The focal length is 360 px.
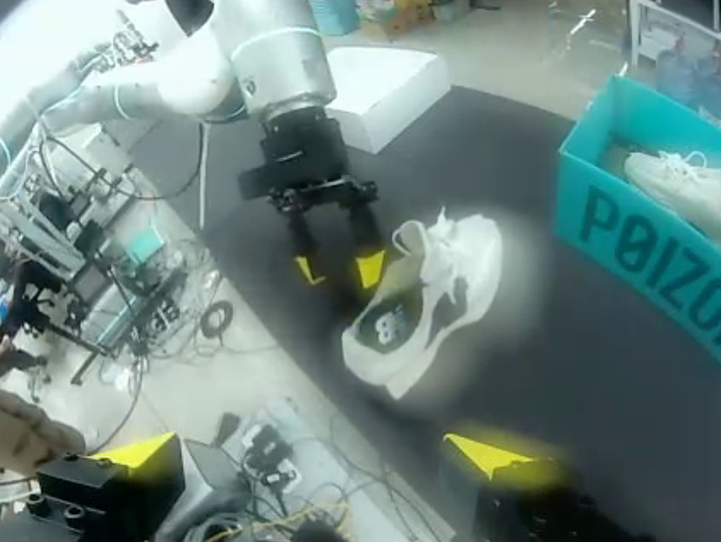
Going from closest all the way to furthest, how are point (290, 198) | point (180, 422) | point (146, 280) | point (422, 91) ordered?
point (290, 198)
point (422, 91)
point (180, 422)
point (146, 280)

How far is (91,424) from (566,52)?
4.149 metres

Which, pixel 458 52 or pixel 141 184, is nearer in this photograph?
pixel 458 52

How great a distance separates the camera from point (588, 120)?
0.423 meters

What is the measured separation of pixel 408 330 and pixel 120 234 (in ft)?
10.196

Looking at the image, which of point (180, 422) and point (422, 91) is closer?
point (422, 91)

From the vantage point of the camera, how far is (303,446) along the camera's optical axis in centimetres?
108.1

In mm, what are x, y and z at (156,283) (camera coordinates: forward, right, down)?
(1897, -1197, 54)

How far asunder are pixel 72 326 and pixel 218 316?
955 mm

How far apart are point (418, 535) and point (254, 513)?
1.803ft

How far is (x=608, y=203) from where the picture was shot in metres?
0.366

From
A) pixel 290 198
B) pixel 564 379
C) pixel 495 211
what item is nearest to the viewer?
pixel 290 198

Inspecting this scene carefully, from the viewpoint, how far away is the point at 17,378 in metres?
2.258

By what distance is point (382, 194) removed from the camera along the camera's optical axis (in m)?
0.659

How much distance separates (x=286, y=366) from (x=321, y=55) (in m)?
1.270

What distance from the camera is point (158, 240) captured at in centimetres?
206.9

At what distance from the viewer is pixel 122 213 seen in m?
2.899

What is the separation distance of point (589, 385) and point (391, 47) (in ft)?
10.437

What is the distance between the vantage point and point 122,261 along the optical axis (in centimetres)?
197.7

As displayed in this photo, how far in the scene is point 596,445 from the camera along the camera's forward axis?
1.080ft

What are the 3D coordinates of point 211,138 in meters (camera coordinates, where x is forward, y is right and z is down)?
(1.096, -0.488, -0.463)

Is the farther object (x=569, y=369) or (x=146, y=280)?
(x=146, y=280)

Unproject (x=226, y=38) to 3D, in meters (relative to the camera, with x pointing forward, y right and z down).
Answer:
(0.305, -0.129, -0.249)
